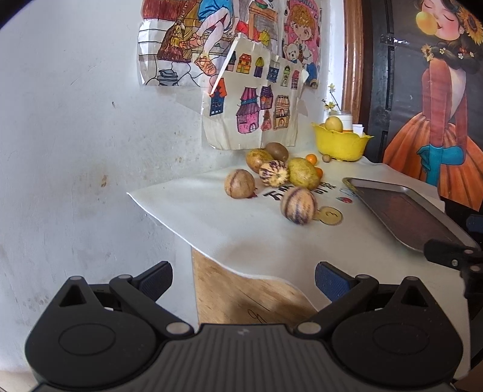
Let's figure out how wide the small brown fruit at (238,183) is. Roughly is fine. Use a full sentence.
Width-wise, the small brown fruit at (238,183) comes in at 5 cm.
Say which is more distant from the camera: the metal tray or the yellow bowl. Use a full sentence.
Of the metal tray and the yellow bowl, the one with the larger depth is the yellow bowl.
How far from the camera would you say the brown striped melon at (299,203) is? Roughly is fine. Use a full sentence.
The depth of the brown striped melon at (299,203) is 28 cm.
